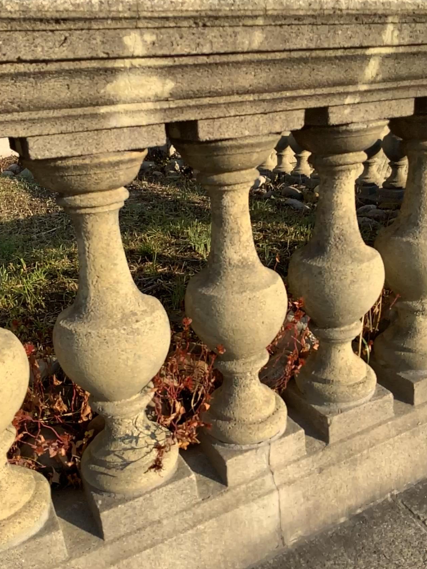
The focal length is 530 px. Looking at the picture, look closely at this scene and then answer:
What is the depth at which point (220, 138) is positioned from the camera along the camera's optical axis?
2.86ft

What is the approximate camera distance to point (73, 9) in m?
0.64

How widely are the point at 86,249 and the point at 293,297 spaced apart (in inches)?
21.9

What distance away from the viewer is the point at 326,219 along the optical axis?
111cm

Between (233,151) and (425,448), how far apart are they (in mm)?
908

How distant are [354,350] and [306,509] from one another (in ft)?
1.31

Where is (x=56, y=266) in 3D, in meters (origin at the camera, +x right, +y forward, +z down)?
(-0.59, 2.00, -0.07)

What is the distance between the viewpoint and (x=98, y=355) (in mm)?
882

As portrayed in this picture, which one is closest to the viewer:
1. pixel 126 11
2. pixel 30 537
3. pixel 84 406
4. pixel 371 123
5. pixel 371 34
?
pixel 126 11

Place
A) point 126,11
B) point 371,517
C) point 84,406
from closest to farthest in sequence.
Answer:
point 126,11
point 84,406
point 371,517

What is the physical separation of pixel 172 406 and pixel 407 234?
655 mm

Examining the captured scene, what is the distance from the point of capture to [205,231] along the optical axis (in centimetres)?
219

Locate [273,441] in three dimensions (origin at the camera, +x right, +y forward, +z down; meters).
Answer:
(0.13, 1.11, 0.33)

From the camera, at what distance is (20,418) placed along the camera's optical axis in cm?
115

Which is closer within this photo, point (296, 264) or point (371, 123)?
point (371, 123)

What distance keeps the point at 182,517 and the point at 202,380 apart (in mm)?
275

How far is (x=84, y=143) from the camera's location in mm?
756

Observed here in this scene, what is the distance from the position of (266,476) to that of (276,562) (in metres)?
0.18

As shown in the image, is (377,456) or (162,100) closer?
(162,100)

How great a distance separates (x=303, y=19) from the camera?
77cm

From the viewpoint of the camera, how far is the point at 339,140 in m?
1.01

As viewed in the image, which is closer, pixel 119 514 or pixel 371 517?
pixel 119 514

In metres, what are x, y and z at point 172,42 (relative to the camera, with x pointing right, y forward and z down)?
(-0.05, 0.70, -0.32)
